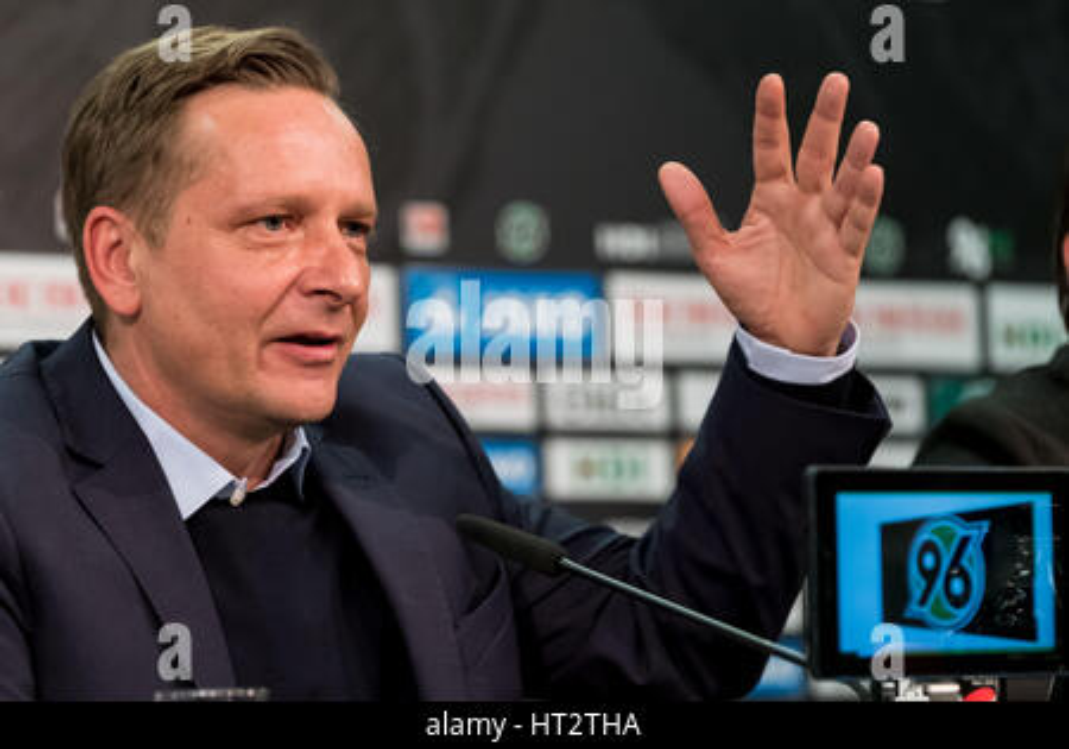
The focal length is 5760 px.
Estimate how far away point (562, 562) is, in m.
3.146
